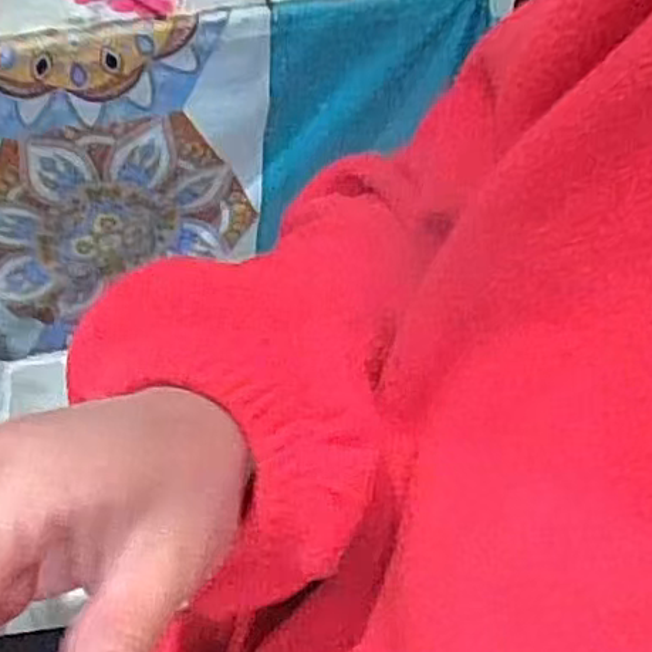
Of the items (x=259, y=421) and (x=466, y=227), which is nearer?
(x=259, y=421)

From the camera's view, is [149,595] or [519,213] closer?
[149,595]

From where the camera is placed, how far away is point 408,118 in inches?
34.70

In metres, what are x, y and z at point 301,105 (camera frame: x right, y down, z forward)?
(-0.025, -0.201, 0.826)

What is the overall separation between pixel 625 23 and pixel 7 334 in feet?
2.563

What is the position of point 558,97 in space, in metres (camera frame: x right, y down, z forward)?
(0.067, -0.066, 0.272)

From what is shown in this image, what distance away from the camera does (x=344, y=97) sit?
837 mm

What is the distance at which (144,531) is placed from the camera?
213 millimetres

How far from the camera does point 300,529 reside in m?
0.271

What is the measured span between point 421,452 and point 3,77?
1.787ft

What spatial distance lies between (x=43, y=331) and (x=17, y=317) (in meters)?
0.042

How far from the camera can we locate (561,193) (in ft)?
0.889

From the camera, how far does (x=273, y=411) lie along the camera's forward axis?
261 millimetres

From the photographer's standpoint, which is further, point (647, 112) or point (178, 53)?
point (178, 53)

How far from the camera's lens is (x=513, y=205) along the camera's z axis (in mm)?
280

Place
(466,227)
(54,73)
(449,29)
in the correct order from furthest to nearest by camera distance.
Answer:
(449,29)
(54,73)
(466,227)

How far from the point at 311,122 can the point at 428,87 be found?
114 mm

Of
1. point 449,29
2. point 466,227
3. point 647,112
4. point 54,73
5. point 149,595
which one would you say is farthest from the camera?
point 449,29

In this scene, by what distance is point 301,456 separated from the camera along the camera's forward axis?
10.57 inches

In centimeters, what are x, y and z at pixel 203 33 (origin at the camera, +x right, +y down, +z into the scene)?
(-10.3, -24.2, 73.9)

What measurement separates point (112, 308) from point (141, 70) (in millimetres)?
505

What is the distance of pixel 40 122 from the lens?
736 millimetres

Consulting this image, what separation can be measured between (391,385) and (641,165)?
104 mm
